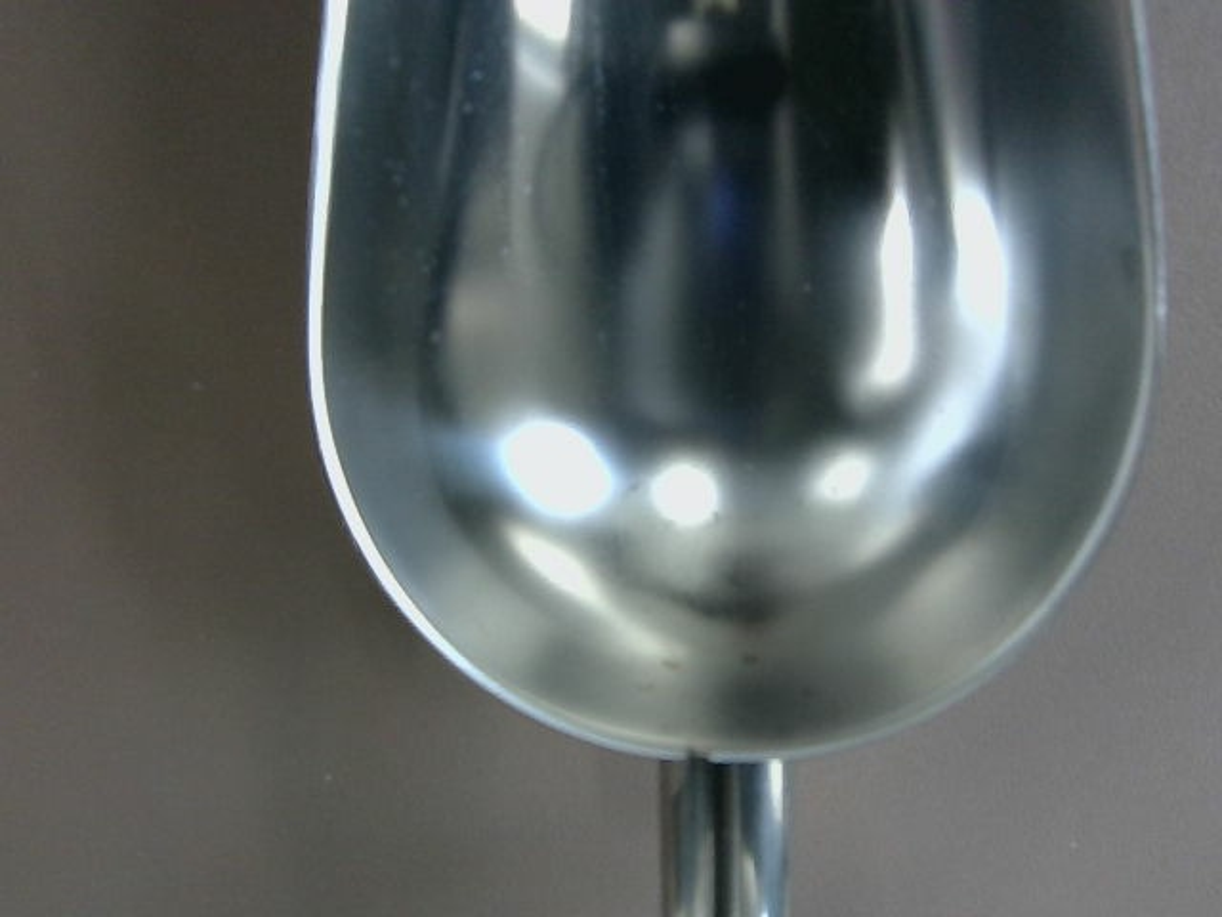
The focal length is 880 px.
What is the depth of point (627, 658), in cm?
11.8
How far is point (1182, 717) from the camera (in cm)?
16.8
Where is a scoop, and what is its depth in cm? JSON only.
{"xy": [736, 316], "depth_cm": 12.6}
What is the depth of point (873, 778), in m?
0.17
